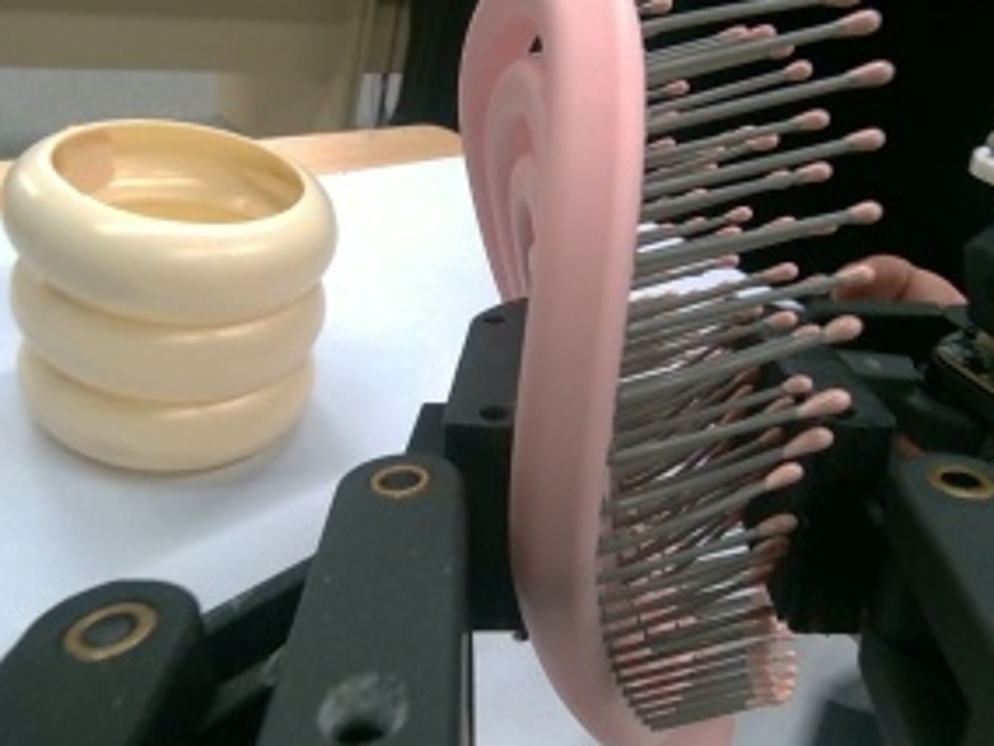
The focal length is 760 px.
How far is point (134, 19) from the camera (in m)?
1.44
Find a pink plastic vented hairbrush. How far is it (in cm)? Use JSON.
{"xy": [603, 82], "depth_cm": 6.7}
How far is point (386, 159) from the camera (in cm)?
61.1
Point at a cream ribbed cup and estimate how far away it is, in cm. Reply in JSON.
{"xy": [176, 355], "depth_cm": 24.3}
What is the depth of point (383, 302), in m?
0.41
